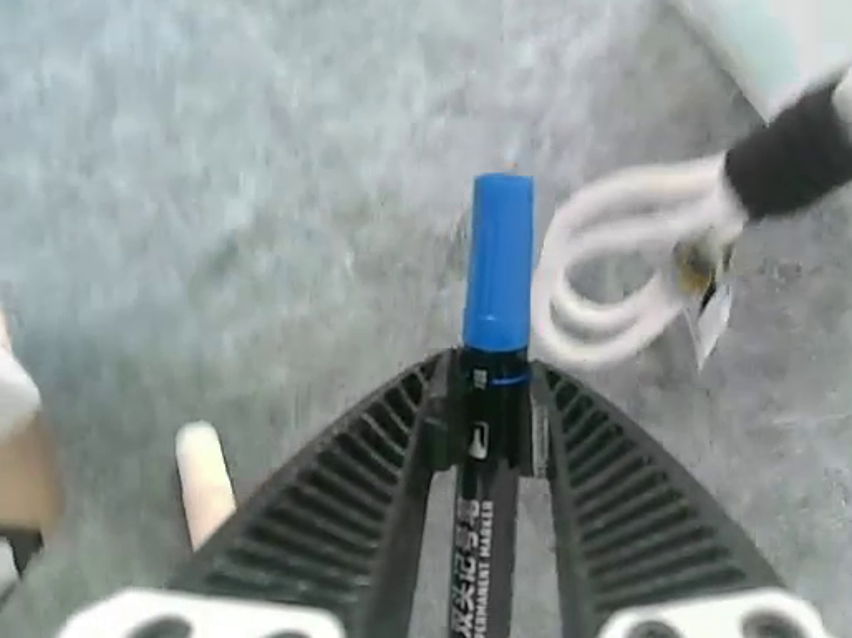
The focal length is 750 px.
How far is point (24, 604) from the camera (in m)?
0.194
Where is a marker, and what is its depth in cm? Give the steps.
Location: (498, 256)
Edges: (466, 412), (527, 415)
Size in the image = √((527 − 466)² + (415 − 412)²) = 61 px
Actual size ≈ 1.0 cm
Distance = focal length × actual size ÷ size in the image = 750 × 1.0 ÷ 61 = 12.3 cm
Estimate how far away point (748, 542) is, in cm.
8.8
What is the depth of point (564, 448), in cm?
10.7
